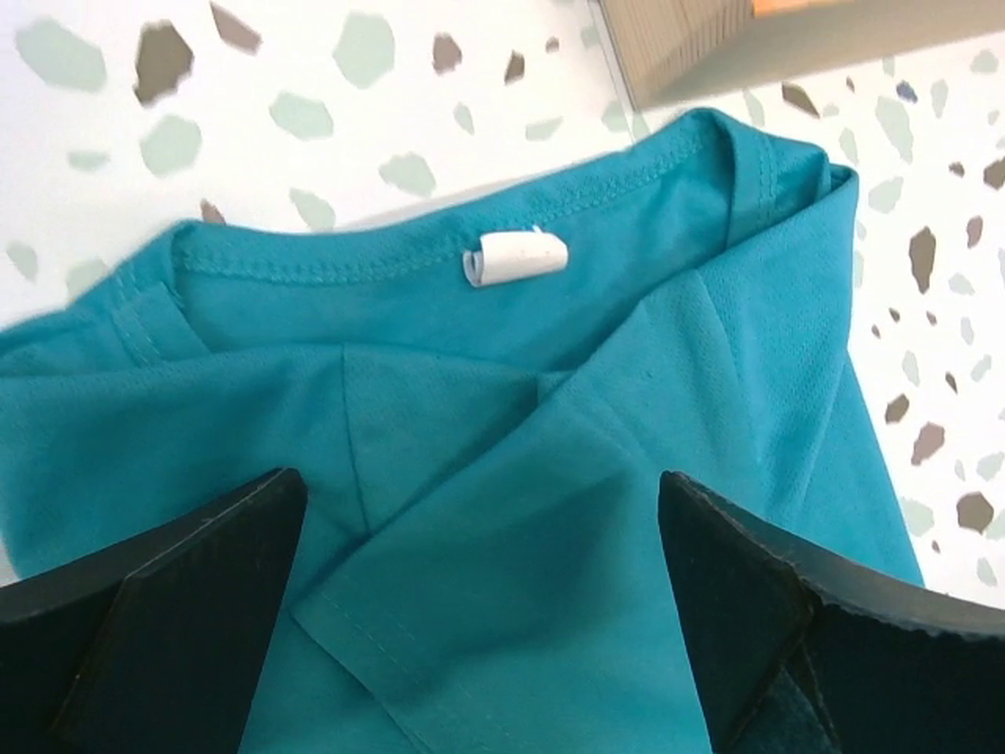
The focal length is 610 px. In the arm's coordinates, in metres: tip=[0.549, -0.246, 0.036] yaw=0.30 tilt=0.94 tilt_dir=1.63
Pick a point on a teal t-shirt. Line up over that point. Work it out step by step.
Teal t-shirt: pixel (479, 435)
Spot straight below the gripper: (470, 480)
Error right in the image ≈ 0.005 m
Error up in the image ≈ 0.011 m
Image right, in the arm's axes = (cos(yaw), sin(yaw)) = (cos(0.30), sin(0.30)) = (0.955, 0.296)
Image up, in the arm's axes = (-sin(yaw), cos(yaw)) = (-0.296, 0.955)
Move = error right * image right + error up * image up = 0.005 * (0.955, 0.296) + 0.011 * (-0.296, 0.955) = (0.002, 0.012) m
Target = tip + move = (0.549, -0.246) + (0.002, 0.012) = (0.551, -0.234) m
Length of the move = sqrt(0.002^2 + 0.012^2) = 0.012 m
Lined up already (within 0.02 m)? 0.012 < 0.02, so yes
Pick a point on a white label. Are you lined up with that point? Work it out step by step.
White label: pixel (514, 255)
Spot straight below the gripper: (470, 480)
Error right in the image ≈ 0.012 m
Error up in the image ≈ 0.059 m
Image right, in the arm's axes = (cos(yaw), sin(yaw)) = (cos(0.30), sin(0.30)) = (0.955, 0.296)
Image up, in the arm's axes = (-sin(yaw), cos(yaw)) = (-0.296, 0.955)
Move = error right * image right + error up * image up = 0.012 * (0.955, 0.296) + 0.059 * (-0.296, 0.955) = (-0.006, 0.060) m
Target = tip + move = (0.549, -0.246) + (-0.006, 0.060) = (0.543, -0.186) m
Length of the move = sqrt((-0.006)^2 + 0.060^2) = 0.060 m
Lined up (within 0.02 m)? 0.060 >= 0.02, so no
